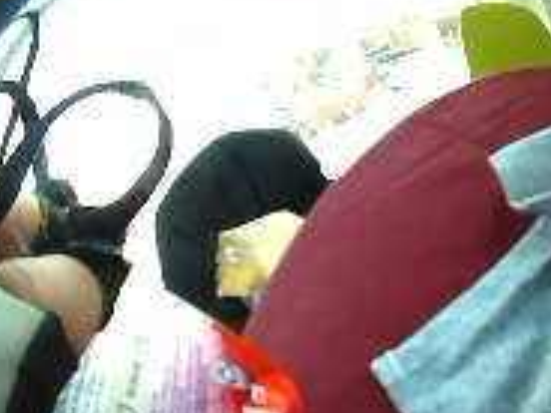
<question>What distance separates point column 489, row 175 from the camera? No need to be exact.</question>
<answer>14 cm</answer>
<question>Point column 435, row 342 and point column 489, row 175: distance? No need to be exact.</question>
<answer>14 cm</answer>
<question>Estimate, in the real 3D scene, the distance from point column 411, row 160 to point column 432, row 193. No need to be exact.</question>
<answer>7 cm</answer>
<question>Guess how far point column 432, row 121 is from the lens. No need to be exact.</question>
<answer>25 cm</answer>
<question>I want to know how far point column 411, row 160 is from the camera. No need to be exact.</question>
<answer>23 cm</answer>
<question>Is point column 435, row 342 farther from the camera than point column 432, row 193?</question>
<answer>no</answer>
<question>Check: point column 384, row 408 nearer than 17 cm to camera?</question>
<answer>yes</answer>
